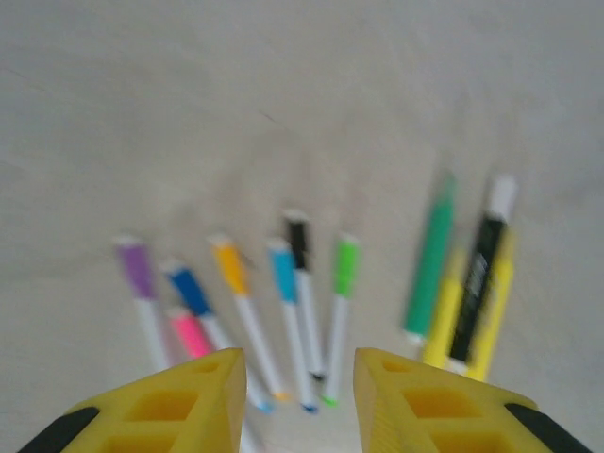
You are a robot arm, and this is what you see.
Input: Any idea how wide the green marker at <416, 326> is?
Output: ~1.6 centimetres
